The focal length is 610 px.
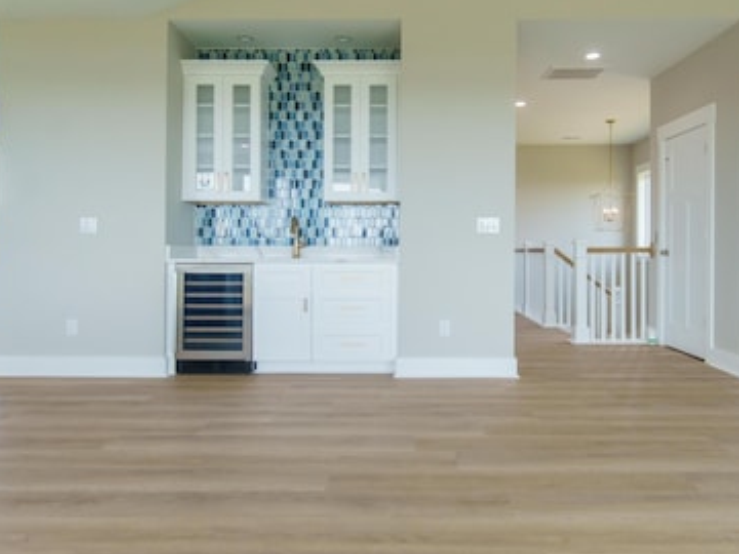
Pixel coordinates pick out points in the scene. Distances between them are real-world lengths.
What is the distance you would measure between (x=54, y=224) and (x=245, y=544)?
3678mm

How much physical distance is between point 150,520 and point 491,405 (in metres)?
2.24

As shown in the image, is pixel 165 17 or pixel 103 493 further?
pixel 165 17

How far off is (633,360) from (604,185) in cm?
721

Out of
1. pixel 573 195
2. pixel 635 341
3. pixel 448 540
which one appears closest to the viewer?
pixel 448 540

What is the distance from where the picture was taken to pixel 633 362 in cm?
534

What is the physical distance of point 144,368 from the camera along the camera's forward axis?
4.90m

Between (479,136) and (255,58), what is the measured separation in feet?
7.25

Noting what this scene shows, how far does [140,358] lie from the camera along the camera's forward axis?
16.1 feet

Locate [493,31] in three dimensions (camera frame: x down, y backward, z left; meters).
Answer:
(-1.89, -4.55, -0.96)

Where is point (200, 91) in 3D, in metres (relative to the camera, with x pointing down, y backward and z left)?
(-1.56, -5.12, 1.40)

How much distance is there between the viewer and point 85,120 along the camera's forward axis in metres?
4.84

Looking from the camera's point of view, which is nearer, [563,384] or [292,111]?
[563,384]

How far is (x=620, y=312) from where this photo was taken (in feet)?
22.0

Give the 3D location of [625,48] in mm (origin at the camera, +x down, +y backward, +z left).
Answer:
(-2050, -5233, -2294)

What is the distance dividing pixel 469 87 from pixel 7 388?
399 centimetres

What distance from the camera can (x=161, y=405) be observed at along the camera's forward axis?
13.2ft

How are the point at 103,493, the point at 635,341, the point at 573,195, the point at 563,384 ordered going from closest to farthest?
the point at 103,493
the point at 563,384
the point at 635,341
the point at 573,195

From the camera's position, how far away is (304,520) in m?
2.28

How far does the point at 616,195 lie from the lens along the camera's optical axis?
38.0 ft

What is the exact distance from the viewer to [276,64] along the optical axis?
539 centimetres

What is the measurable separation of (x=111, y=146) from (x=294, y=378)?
2294mm

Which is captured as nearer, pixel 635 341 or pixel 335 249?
pixel 335 249
